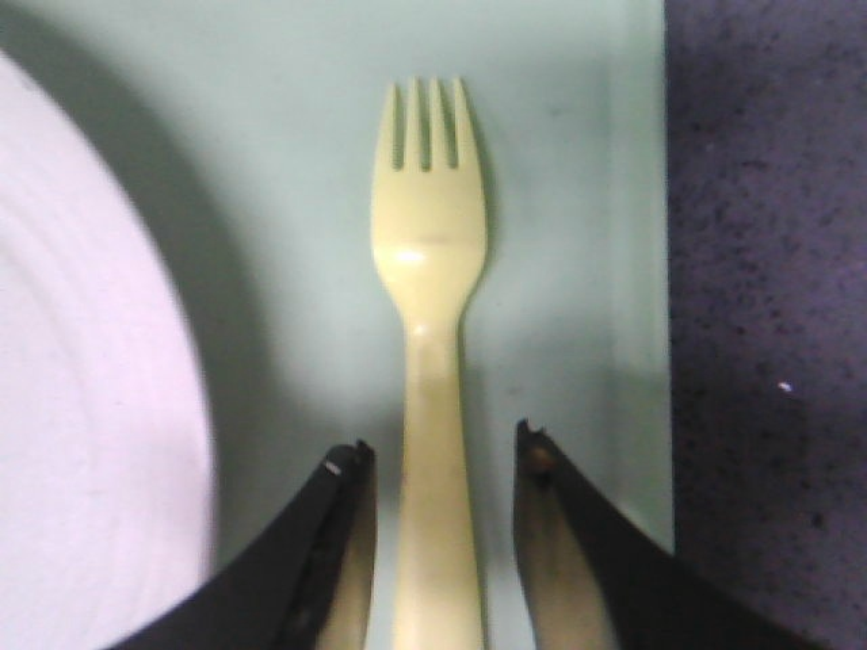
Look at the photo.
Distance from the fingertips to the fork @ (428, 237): 5.9 centimeters.
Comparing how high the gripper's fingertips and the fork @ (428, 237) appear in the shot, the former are lower.
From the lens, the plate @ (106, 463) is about 15.7 centimeters away.
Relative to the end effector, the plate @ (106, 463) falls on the left.
